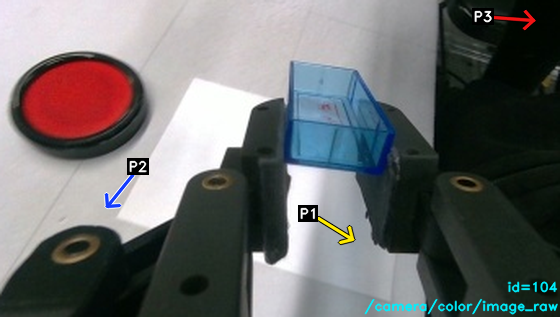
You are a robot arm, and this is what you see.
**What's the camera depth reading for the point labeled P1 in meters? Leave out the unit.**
0.194

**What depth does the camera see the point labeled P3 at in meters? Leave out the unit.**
0.361

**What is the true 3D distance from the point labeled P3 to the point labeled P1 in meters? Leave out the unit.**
0.342

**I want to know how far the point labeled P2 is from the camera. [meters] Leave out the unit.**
0.190

